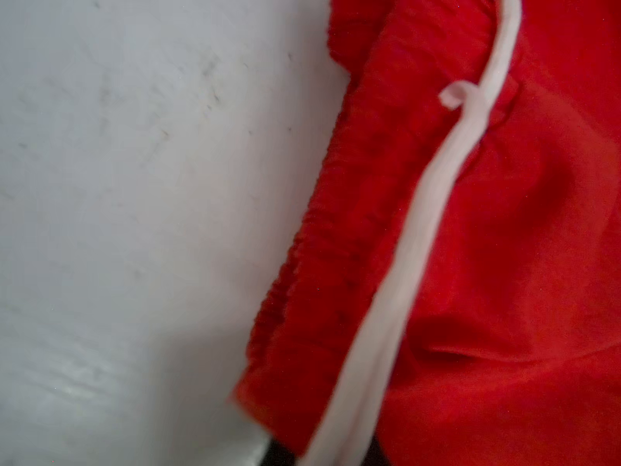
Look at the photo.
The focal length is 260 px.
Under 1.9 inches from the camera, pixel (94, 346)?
no
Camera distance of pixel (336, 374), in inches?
approximately 2.8 inches
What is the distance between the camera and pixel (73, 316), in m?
approximately 0.077 meters
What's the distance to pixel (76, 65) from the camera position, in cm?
approximately 7.8 centimeters
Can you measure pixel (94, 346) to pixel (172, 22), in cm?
approximately 9.7 centimeters
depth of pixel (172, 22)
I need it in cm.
approximately 8.6 centimeters
